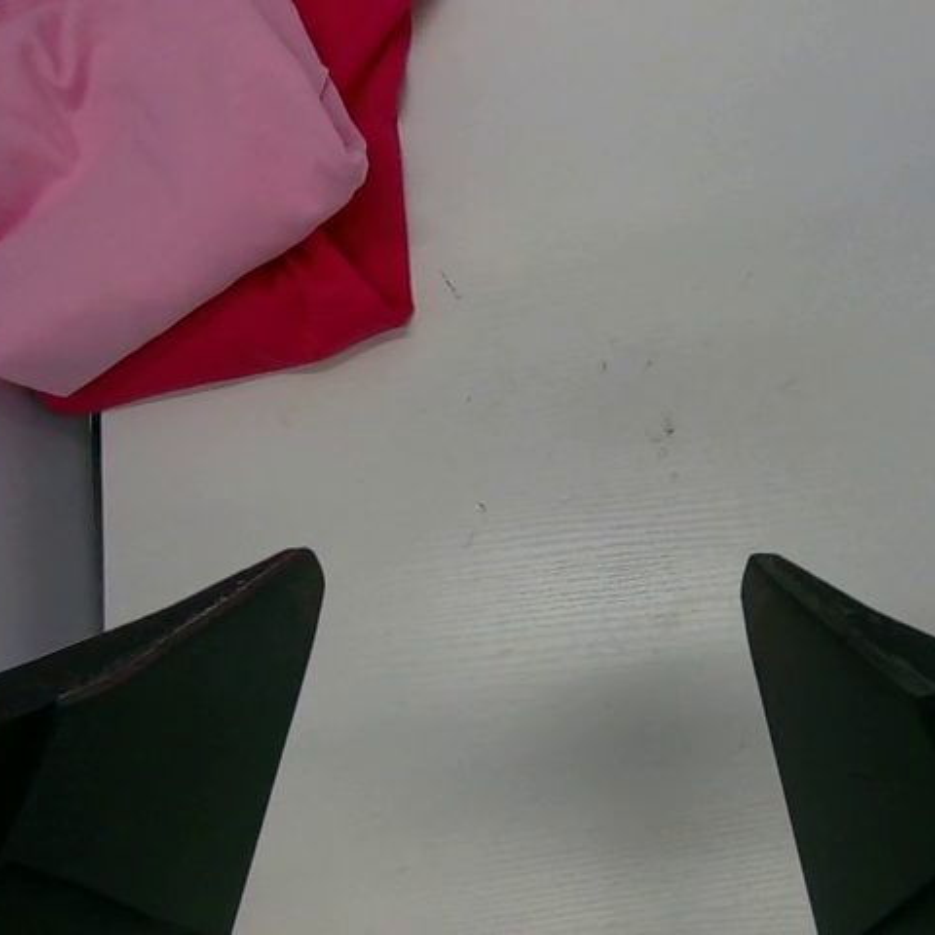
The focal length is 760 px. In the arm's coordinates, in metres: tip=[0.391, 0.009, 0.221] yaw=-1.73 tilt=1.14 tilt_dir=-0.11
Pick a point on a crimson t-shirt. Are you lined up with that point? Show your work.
Crimson t-shirt: at (343, 273)
Where the gripper would land, going straight down: (589, 629)
Gap right in the image: about -0.112 m
Gap up in the image: about 0.160 m
Image right, in the arm's axes = (cos(yaw), sin(yaw)) = (cos(-1.73), sin(-1.73)) = (-0.159, -0.987)
Image up, in the arm's axes = (-sin(yaw), cos(yaw)) = (0.987, -0.159)
Move = gap right * image right + gap up * image up = -0.112 * (-0.159, -0.987) + 0.160 * (0.987, -0.159) = (0.176, 0.085) m
New position = tip + move = (0.391, 0.009) + (0.176, 0.085) = (0.567, 0.094) m
Distance to move = sqrt(0.176^2 + 0.085^2) = 0.195 m
Lined up (within 0.02 m)? 0.195 >= 0.02, so no
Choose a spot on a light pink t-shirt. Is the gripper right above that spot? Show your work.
Light pink t-shirt: at (119, 176)
Where the gripper would land, going straight down: (589, 629)
Gap right in the image: about -0.205 m
Gap up in the image: about 0.193 m
Image right, in the arm's axes = (cos(yaw), sin(yaw)) = (cos(-1.73), sin(-1.73)) = (-0.159, -0.987)
Image up, in the arm's axes = (-sin(yaw), cos(yaw)) = (0.987, -0.159)
Move = gap right * image right + gap up * image up = -0.205 * (-0.159, -0.987) + 0.193 * (0.987, -0.159) = (0.223, 0.172) m
New position = tip + move = (0.391, 0.009) + (0.223, 0.172) = (0.614, 0.181) m
Distance to move = sqrt(0.223^2 + 0.172^2) = 0.282 m
Lined up (within 0.02 m)? 0.282 >= 0.02, so no
